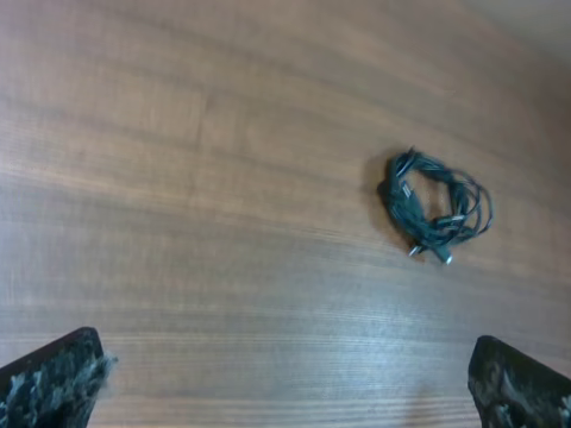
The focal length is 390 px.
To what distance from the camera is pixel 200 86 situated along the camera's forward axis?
31.1 centimetres

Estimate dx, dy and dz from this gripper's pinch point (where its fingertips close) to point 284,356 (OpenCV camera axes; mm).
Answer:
(-1, 72, 190)

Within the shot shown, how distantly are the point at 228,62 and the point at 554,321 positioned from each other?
47.3cm

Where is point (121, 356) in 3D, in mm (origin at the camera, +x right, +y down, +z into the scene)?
(-100, 87, 236)

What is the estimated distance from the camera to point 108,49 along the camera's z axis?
0.926 feet

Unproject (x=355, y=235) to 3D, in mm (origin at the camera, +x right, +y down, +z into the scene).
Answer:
(62, 20, 345)

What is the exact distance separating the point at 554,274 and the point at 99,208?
52.5 centimetres

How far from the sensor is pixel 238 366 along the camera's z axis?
0.268 m

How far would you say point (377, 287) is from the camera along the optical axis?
34.3cm

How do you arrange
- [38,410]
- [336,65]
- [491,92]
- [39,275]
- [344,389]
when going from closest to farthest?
[38,410], [39,275], [344,389], [336,65], [491,92]

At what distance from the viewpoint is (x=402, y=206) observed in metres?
0.351

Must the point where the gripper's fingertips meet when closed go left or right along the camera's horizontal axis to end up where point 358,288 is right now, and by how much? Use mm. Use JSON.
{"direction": "right", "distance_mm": 63}

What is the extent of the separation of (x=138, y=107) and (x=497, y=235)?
0.405m

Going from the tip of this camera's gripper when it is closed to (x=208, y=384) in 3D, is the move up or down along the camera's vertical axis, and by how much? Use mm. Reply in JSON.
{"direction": "down", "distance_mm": 80}

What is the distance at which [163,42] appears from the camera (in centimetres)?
30.5

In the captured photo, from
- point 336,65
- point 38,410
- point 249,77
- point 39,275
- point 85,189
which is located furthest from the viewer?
point 336,65

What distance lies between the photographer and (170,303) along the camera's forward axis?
0.845 feet

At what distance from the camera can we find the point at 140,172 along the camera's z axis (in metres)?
0.270

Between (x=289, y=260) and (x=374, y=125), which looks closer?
(x=289, y=260)

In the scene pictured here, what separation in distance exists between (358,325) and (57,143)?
10.29 inches

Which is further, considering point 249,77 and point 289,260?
point 249,77

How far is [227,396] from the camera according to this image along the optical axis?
0.259 m

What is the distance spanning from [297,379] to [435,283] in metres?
0.176

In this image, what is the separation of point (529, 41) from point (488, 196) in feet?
1.137

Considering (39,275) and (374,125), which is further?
(374,125)

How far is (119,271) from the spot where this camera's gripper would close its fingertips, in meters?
0.187

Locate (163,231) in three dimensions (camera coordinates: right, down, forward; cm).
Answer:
(-8.4, 1.2, 26.8)
